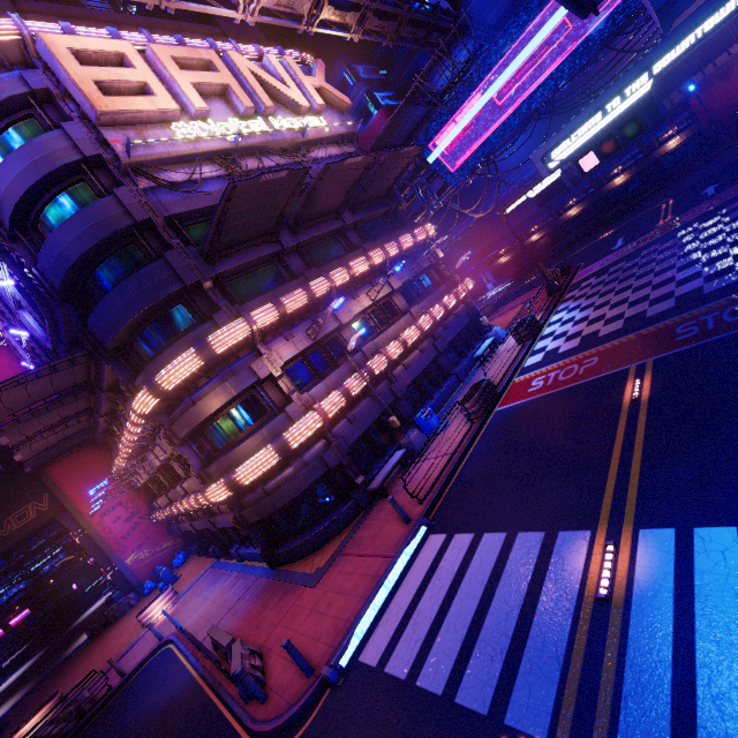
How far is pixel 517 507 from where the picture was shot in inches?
385

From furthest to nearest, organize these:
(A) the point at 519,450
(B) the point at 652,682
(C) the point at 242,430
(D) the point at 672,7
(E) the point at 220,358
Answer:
(C) the point at 242,430, (E) the point at 220,358, (A) the point at 519,450, (D) the point at 672,7, (B) the point at 652,682

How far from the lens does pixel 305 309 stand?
1752cm

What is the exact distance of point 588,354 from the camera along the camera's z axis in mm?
14945

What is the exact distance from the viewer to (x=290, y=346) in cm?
1645

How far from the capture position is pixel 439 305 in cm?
2270

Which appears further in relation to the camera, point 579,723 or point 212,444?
point 212,444

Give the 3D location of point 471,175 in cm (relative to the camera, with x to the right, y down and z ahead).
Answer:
(800, -1515, 2894)

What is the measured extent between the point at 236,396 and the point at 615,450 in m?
12.8

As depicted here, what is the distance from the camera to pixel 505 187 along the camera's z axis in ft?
152

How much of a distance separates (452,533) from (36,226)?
1966 cm

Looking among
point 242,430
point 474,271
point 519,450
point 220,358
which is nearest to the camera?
point 519,450

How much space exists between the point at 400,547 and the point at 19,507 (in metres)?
32.6

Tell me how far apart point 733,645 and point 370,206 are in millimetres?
23881

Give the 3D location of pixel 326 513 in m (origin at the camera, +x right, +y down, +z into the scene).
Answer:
(-1.78, 6.13, 15.63)

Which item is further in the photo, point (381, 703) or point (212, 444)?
point (212, 444)

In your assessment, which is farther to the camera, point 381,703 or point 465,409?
point 465,409

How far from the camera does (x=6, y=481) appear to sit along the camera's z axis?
92.7 feet

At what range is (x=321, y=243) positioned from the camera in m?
20.9

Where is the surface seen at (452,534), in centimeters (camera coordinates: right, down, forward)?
(240, 475, 1059)

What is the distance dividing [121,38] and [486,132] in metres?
20.7

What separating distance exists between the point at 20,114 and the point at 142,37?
6732 mm

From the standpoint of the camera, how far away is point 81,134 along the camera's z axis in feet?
46.6
